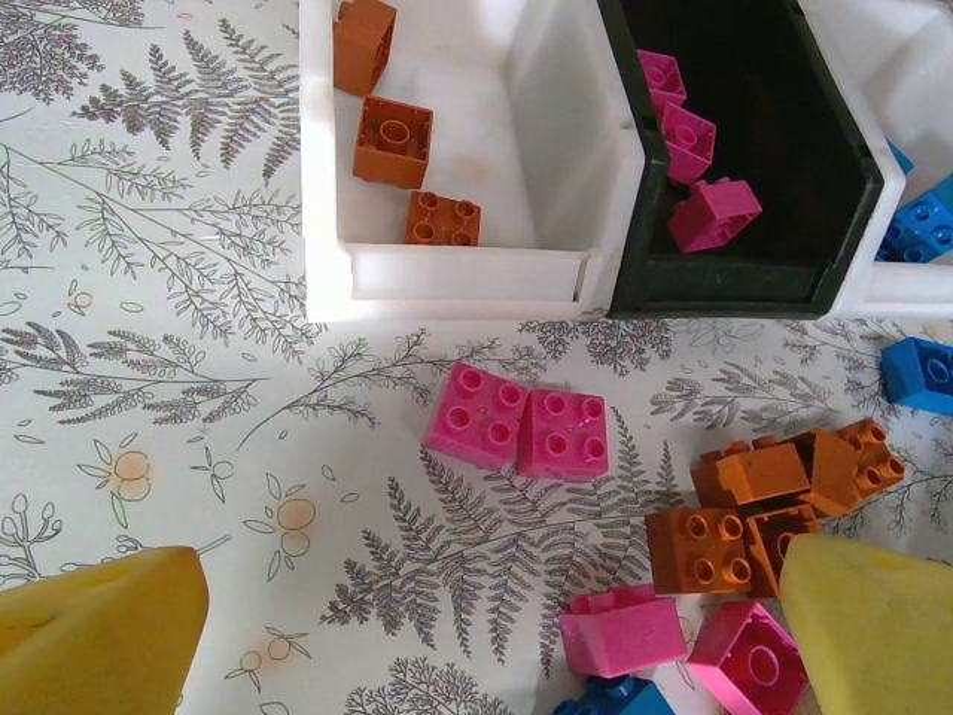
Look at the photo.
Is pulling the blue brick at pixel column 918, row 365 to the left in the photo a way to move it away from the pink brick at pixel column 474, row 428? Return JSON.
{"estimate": "no"}
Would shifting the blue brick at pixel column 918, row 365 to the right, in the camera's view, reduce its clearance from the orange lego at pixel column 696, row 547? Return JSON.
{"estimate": "no"}
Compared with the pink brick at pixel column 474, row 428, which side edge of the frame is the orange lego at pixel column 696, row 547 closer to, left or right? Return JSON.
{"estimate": "right"}
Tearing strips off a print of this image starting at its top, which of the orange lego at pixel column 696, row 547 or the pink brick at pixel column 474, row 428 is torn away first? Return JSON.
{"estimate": "the pink brick"}
